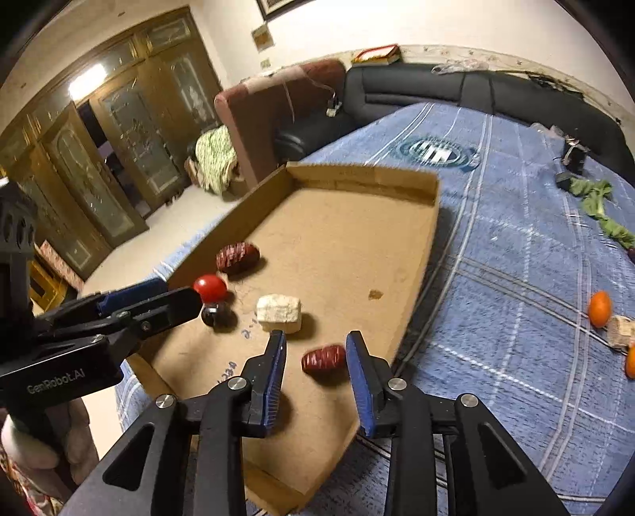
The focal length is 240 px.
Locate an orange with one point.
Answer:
(599, 309)

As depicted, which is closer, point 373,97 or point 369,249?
point 369,249

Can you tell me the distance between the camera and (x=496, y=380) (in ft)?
0.397

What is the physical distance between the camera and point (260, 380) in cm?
8.1

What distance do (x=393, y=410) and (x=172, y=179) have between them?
11.395ft

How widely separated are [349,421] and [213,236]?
0.222m

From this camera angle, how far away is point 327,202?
0.287m

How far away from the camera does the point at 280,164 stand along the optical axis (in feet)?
4.890

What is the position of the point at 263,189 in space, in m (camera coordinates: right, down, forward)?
(-0.064, -0.107, 0.292)

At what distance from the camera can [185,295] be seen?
12.3 centimetres

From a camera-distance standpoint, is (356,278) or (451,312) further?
(356,278)

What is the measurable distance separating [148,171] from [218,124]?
3.822 feet

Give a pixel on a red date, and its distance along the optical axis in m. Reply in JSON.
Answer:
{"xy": [323, 359], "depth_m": 0.147}

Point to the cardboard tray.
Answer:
[416,253]

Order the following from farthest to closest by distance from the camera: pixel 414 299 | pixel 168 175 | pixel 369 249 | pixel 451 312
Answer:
pixel 168 175 → pixel 369 249 → pixel 451 312 → pixel 414 299

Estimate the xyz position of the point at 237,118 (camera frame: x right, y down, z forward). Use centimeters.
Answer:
(-44.1, -89.8, 114.9)

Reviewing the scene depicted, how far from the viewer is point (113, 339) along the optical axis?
7.1cm

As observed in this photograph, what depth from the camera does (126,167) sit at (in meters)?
2.122

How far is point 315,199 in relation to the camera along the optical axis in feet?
0.974

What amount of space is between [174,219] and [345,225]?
2.577m
